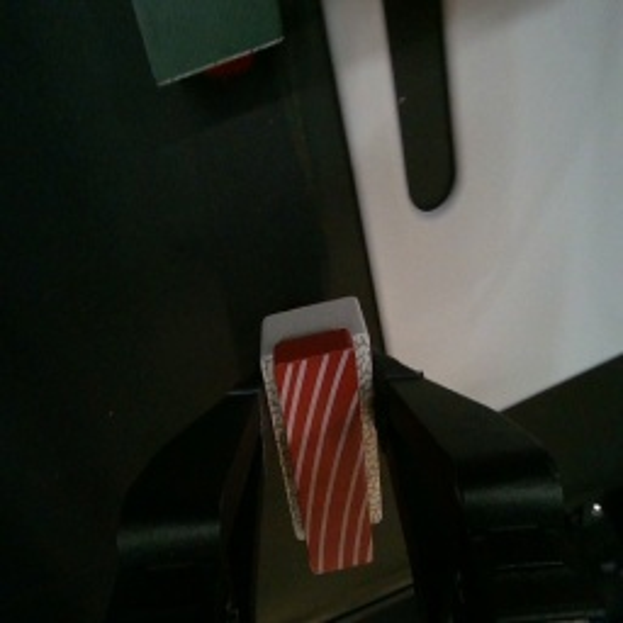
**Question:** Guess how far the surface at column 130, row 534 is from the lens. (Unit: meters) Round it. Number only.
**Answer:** 0.07

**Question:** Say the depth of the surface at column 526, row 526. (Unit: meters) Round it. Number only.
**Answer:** 0.07

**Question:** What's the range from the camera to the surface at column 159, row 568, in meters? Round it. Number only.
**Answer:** 0.07

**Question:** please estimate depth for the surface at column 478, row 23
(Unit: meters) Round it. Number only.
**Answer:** 0.15

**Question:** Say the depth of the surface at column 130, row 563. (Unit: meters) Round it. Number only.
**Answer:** 0.07

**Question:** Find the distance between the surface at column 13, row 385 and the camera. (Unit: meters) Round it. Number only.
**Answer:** 0.19

